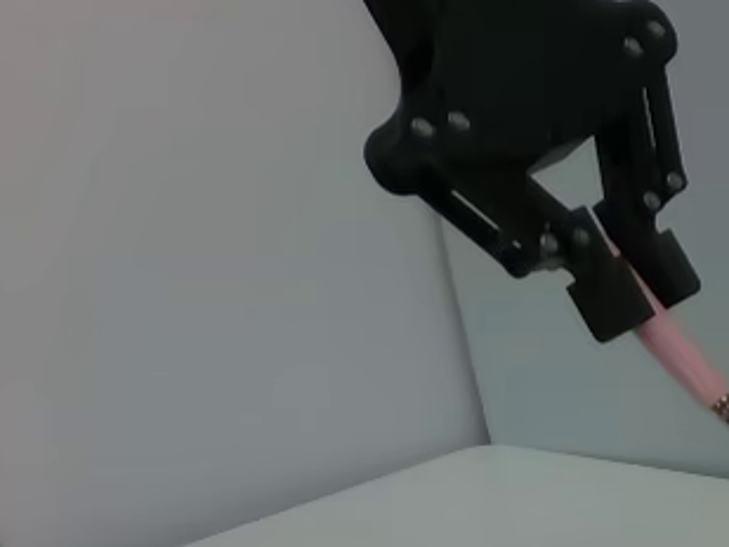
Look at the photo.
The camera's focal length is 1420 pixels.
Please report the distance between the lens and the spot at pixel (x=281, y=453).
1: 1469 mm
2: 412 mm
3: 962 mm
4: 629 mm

3

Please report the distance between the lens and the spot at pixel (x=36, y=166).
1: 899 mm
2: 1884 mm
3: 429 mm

1

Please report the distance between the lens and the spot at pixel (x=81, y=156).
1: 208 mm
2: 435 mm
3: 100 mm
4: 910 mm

4

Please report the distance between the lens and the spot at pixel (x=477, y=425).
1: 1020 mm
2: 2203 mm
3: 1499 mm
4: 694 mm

1

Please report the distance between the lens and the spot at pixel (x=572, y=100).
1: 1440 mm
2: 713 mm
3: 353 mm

3

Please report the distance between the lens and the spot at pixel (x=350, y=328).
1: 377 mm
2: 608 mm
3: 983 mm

3

